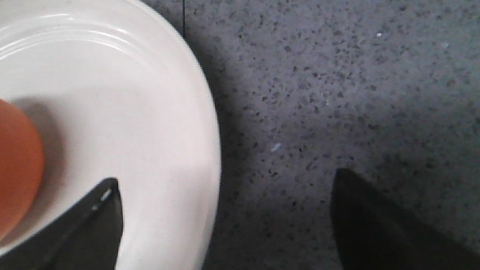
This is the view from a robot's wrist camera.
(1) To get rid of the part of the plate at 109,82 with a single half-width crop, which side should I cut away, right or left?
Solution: left
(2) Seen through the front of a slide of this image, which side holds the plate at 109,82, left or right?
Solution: left
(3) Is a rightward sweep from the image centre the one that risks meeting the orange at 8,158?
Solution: no
